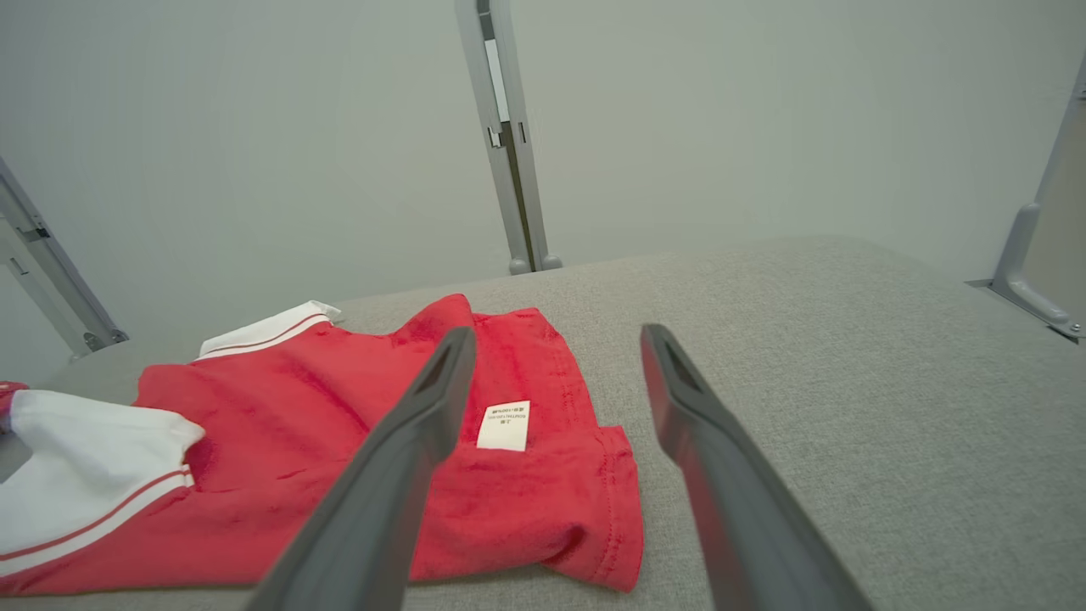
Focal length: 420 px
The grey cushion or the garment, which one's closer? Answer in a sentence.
The nearer one is the grey cushion.
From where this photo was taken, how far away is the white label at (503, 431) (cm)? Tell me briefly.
Depth: 23.0 centimeters.
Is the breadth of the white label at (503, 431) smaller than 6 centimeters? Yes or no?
yes
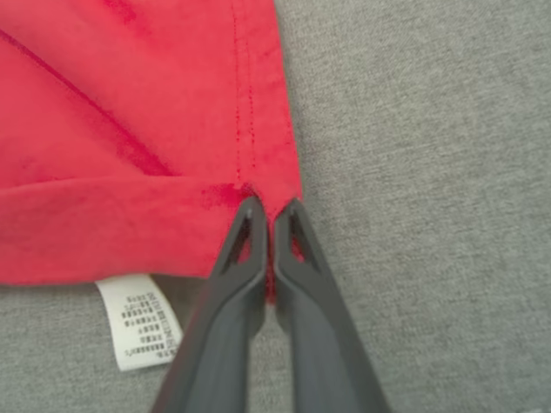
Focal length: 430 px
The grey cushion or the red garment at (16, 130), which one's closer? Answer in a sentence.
The nearer one is the grey cushion.
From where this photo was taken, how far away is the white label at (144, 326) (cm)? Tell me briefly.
Depth: 13.5 centimeters.
